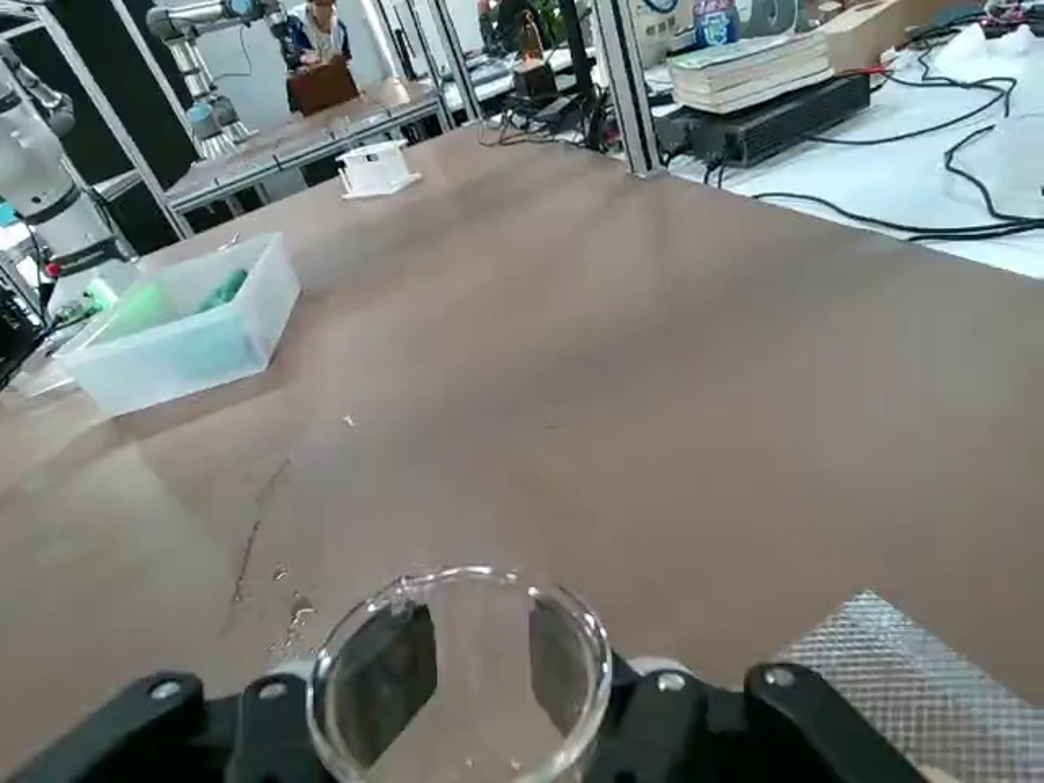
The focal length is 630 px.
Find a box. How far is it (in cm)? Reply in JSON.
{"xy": [168, 343], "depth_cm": 77.4}
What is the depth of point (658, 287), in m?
0.672
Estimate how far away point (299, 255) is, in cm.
128.4
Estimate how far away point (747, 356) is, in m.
0.521
